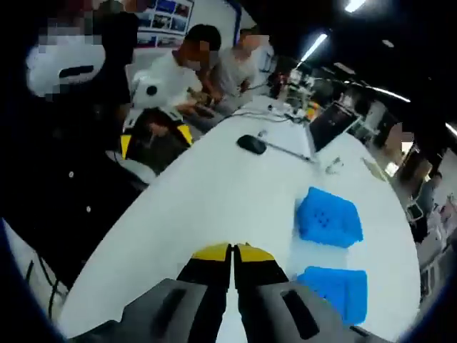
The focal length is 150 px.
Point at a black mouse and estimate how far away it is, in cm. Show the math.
Location: (248, 142)
Edges: (239, 138), (265, 149)
Span in the image = √((265 − 239)² + (149 − 138)²) = 28 px
Real span ≈ 9.1 cm
Distance from the camera = focal length × real span / span in the image = 150 × 9.1 / 28 = 48.8 cm
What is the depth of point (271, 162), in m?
0.46
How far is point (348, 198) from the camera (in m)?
0.40
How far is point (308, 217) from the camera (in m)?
0.28
